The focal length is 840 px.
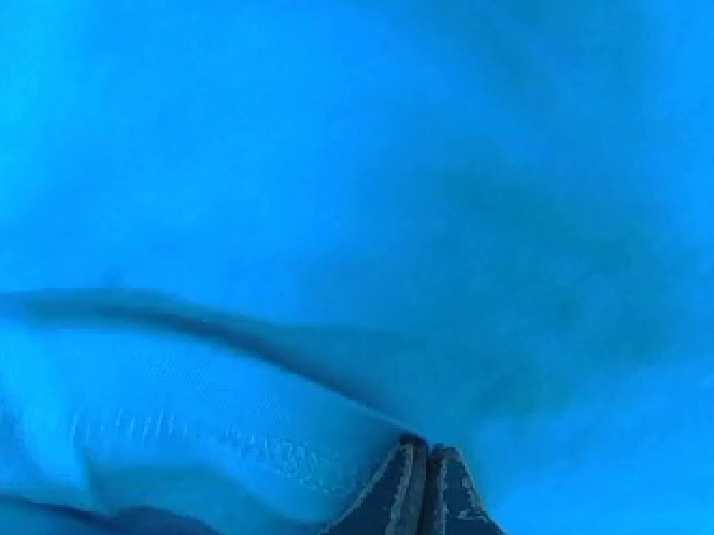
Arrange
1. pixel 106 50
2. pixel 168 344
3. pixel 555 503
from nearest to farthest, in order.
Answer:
pixel 106 50, pixel 168 344, pixel 555 503

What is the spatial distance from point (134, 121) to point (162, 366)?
0.135ft

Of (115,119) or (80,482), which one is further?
(80,482)

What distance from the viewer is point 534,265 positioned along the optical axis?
0.478 feet

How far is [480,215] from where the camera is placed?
0.14 metres

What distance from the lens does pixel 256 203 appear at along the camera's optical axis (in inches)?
5.31

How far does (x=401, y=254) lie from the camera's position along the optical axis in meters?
0.14

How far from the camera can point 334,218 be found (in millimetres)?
137

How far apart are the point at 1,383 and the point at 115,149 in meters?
0.04

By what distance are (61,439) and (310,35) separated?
79mm

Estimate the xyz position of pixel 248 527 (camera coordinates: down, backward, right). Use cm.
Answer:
(5.1, -16.4, -2.1)

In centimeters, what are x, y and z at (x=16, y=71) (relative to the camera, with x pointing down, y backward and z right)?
(-2.6, -12.2, -4.5)

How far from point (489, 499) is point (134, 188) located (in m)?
0.09

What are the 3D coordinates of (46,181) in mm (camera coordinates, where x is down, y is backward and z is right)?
(-12, -129, -44)

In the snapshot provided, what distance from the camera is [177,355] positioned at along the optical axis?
14.5cm

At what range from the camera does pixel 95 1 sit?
11.9cm

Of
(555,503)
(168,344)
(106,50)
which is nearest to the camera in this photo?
(106,50)

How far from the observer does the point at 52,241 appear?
134mm

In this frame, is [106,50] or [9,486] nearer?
[106,50]

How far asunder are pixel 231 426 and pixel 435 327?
0.04 metres

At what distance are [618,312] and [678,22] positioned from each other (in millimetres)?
52

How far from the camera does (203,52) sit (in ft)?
0.41
